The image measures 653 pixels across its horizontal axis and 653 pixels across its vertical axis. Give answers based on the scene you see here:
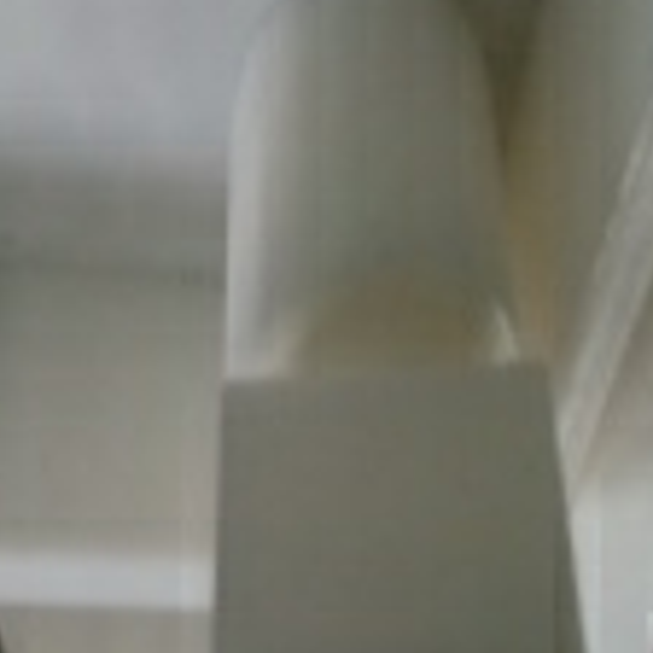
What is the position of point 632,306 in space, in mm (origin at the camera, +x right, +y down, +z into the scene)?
(32, -1, 96)

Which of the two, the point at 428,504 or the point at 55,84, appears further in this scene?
the point at 55,84

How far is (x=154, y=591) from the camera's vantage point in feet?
0.386

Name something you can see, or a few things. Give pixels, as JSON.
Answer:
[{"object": "leg", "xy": [399, 346]}]

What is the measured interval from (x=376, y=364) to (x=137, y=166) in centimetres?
4.2

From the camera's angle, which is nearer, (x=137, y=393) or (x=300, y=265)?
(x=300, y=265)

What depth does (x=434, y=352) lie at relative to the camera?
93mm

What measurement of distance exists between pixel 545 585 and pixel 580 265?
3.4 cm

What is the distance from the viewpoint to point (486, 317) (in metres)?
0.094

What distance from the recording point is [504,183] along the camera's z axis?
12.1 centimetres

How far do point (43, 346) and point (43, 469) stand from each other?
1.1cm

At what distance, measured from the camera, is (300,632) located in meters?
0.068

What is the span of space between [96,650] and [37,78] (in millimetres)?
42

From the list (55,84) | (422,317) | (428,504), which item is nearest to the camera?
(428,504)

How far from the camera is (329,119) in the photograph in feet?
0.326

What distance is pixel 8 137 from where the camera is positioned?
0.116m

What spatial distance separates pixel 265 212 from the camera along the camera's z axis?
100mm

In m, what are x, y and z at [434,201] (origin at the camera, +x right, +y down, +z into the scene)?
(0.011, -0.007, 0.096)
